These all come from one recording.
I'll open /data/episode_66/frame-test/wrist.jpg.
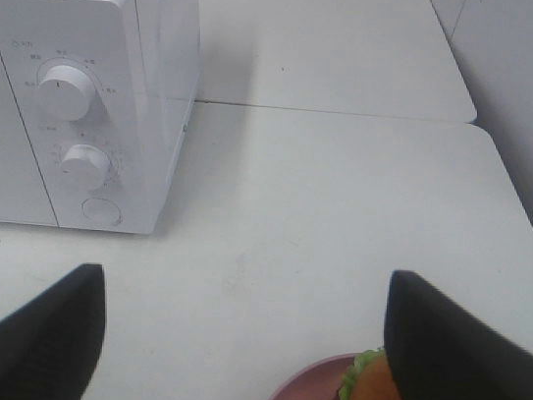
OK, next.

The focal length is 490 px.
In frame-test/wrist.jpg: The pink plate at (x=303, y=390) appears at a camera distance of 37.8 centimeters.
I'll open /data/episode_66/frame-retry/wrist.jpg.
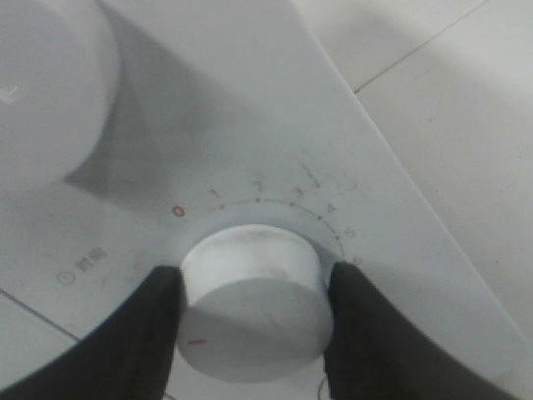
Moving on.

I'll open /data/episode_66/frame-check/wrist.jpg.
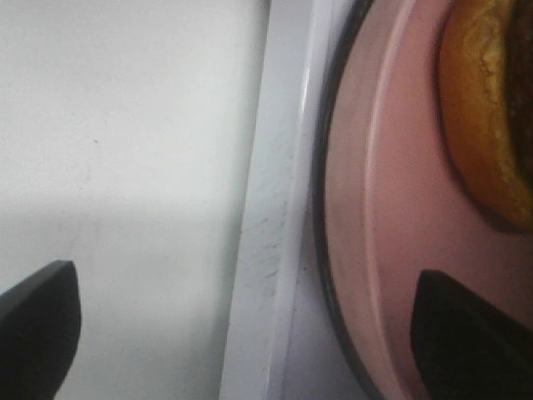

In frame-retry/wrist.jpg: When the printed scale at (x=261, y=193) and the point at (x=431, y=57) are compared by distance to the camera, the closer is the printed scale at (x=261, y=193).
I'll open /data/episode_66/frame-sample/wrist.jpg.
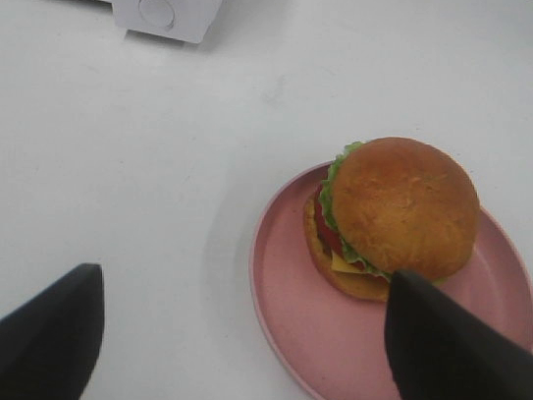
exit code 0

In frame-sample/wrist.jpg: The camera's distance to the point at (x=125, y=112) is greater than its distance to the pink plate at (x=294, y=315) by 9.8 centimeters.
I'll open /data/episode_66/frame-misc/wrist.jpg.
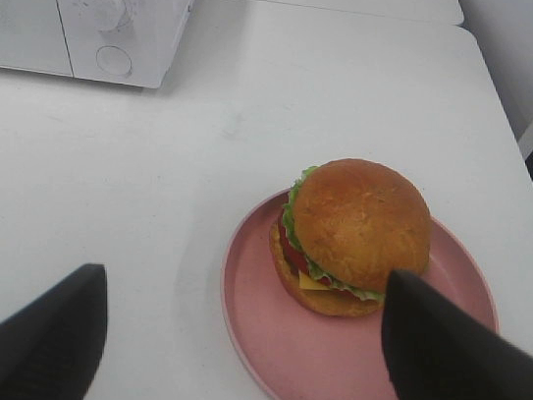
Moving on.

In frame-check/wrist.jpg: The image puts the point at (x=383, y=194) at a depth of 16.8 centimeters.
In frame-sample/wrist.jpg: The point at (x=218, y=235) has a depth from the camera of 38.7 centimeters.
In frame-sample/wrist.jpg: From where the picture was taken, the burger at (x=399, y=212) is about 30.5 centimeters away.
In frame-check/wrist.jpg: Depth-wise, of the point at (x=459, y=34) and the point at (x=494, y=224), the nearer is the point at (x=459, y=34).
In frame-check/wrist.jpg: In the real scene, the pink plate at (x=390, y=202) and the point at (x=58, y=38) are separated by 12.4 centimeters, point to point.
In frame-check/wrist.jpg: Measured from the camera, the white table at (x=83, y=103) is 16.6 centimeters away.
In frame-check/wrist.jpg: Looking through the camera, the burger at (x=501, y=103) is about 15.1 centimeters away.
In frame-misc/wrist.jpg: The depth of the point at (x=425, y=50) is 62.9 centimeters.
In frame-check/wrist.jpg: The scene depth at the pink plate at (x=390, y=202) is 16.9 centimeters.
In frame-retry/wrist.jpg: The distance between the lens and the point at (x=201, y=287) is 10.7 centimeters.
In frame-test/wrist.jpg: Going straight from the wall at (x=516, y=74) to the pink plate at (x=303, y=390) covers 48.2 centimeters.
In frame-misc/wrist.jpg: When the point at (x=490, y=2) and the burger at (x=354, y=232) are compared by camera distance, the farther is the point at (x=490, y=2).
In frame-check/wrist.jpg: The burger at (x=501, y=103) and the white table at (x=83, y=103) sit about 13.5 centimeters from each other.
